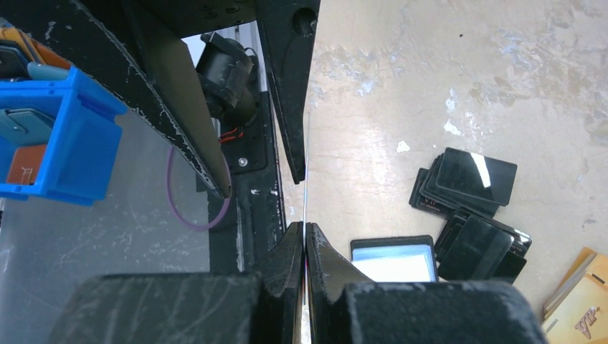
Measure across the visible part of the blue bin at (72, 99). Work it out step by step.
Real span: about 17.2 cm
Edges: (63, 80), (63, 201)
Apparent span = 201 - 80 = 121 px
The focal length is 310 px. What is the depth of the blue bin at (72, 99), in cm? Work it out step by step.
Distance from the camera = focal length * real span / apparent span = 310 * 17.2 / 121 = 44.1 cm
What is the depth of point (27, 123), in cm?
50.7
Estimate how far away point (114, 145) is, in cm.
52.3
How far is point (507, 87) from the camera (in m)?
0.43
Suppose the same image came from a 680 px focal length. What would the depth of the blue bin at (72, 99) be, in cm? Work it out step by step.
Distance from the camera = focal length * real span / apparent span = 680 * 17.2 / 121 = 96.7 cm
